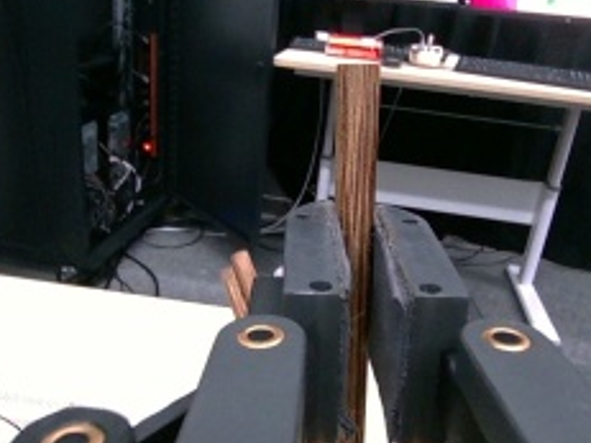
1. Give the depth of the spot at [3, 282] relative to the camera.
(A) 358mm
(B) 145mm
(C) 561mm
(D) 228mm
(C) 561mm
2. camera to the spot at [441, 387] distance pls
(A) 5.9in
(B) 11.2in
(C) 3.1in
(C) 3.1in
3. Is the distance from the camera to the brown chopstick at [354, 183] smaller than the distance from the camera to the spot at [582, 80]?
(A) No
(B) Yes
(B) Yes
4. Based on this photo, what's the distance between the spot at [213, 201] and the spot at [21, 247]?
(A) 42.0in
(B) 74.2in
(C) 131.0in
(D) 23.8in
(D) 23.8in
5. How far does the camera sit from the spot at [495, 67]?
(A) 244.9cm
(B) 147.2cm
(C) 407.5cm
(B) 147.2cm
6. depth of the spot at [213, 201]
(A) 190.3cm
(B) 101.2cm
(A) 190.3cm
